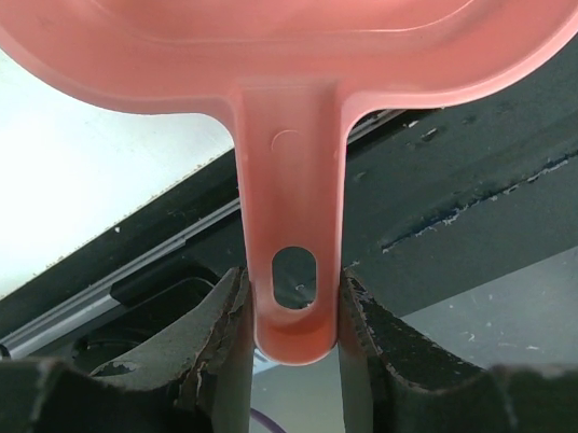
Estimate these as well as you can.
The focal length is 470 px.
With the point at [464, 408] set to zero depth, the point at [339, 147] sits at eighty-two millimetres.
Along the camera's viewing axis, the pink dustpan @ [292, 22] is one hundred thirty-three millimetres out.
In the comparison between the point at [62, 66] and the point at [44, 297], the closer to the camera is the point at [62, 66].
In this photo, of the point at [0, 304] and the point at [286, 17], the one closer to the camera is the point at [286, 17].
